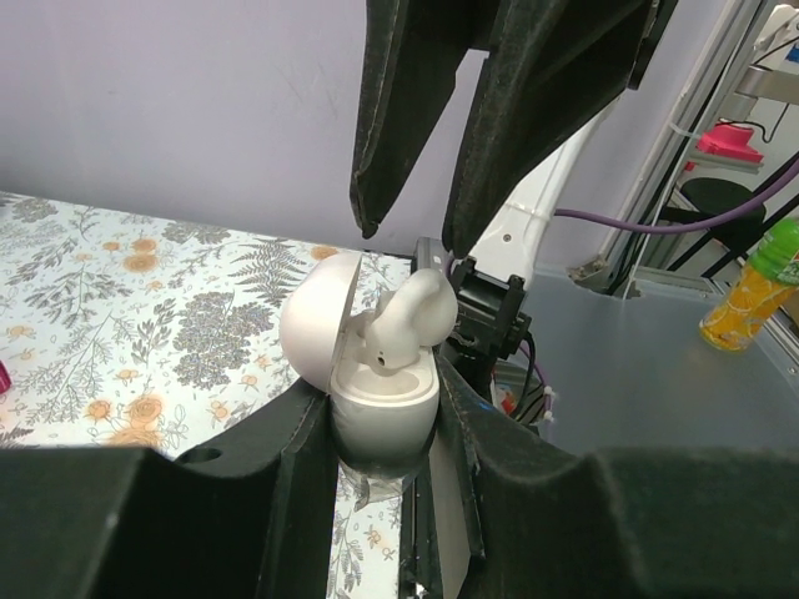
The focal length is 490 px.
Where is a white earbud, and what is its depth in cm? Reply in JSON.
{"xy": [415, 318], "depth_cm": 11.2}
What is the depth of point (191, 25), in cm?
58.8
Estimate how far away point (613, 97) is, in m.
0.134
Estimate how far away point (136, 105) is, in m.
0.650
